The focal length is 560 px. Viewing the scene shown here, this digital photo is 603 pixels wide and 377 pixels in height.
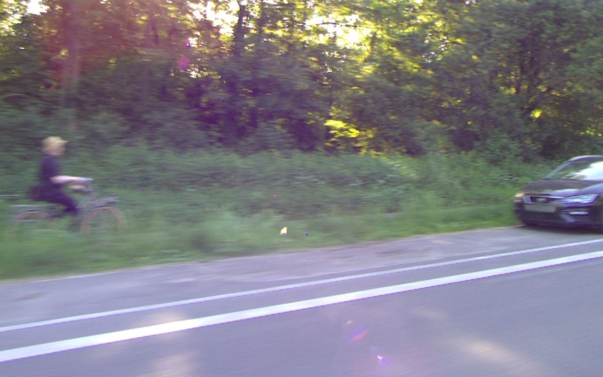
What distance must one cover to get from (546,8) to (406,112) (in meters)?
5.73

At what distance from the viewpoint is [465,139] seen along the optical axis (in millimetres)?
22843

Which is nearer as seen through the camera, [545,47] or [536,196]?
[536,196]

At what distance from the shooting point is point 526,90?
2096 centimetres

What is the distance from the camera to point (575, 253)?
851cm

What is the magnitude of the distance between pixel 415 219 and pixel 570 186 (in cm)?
290

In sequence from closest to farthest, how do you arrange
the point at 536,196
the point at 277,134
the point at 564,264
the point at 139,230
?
the point at 564,264 < the point at 139,230 < the point at 536,196 < the point at 277,134

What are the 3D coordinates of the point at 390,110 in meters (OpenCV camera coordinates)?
(3.35, -2.87, 21.39)

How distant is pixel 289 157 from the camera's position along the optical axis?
15252 mm

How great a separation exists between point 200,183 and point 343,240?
18.3ft

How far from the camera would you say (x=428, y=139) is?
20.8m

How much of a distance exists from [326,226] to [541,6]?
46.7 ft

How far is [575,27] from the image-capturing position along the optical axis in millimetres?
21406

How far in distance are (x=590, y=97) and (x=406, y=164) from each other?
8215 millimetres

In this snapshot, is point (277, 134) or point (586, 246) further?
point (277, 134)

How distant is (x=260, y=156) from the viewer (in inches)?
609

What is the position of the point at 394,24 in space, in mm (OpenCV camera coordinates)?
(3776, -6437, 22705)

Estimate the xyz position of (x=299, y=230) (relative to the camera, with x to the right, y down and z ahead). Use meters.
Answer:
(-0.05, 0.69, 9.77)

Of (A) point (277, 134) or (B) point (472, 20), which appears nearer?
(A) point (277, 134)

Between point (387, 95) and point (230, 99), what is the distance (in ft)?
22.0

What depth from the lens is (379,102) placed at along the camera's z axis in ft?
69.4

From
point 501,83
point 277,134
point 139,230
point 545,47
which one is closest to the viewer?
point 139,230

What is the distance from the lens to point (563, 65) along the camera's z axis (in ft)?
71.5
